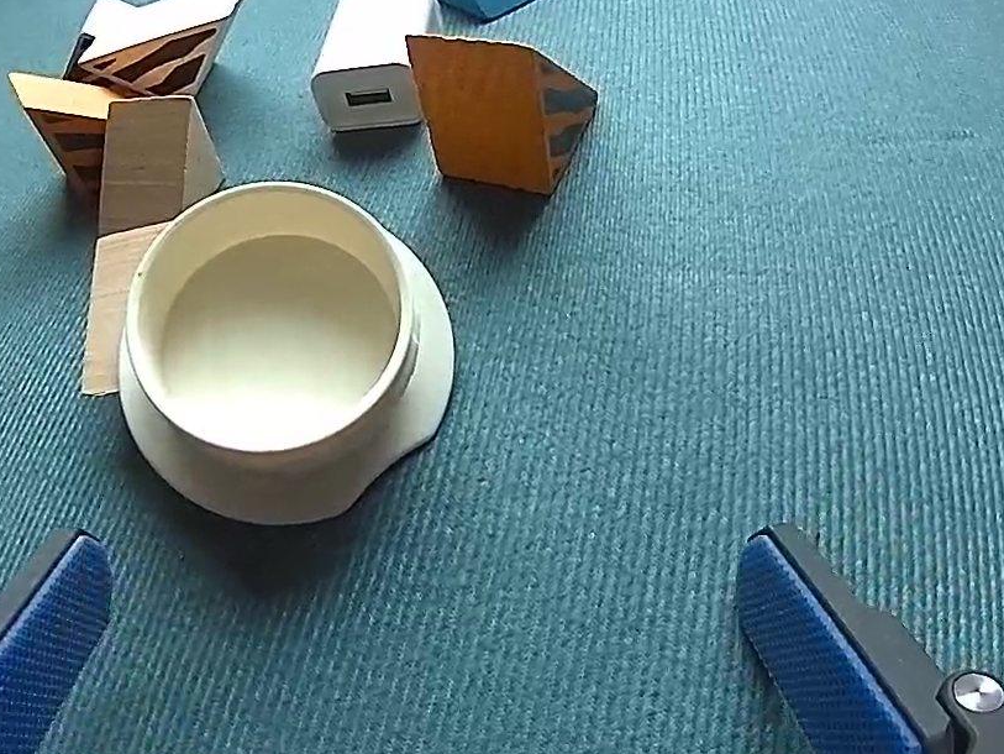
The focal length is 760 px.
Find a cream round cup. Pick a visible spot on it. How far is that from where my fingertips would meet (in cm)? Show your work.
Where the fingertips would meet: pixel (434, 521), depth ≈ 12.9 cm
Cream round cup: pixel (282, 314), depth ≈ 13.7 cm
Forward = object depth - fingertip depth = 13.7 - 12.9 = 0.8 cm
Right of the fingertips ≈ -2.8 cm
Down from the fingertips ≈ -3.6 cm
Distance = sqrt(forward^2 + right^2 + down^2) = sqrt(0.8^2 + (-2.8)^2 + (-3.6)^2) = 4.6 cm
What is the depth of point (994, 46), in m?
0.186
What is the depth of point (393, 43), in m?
0.193
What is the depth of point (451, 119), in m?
0.170
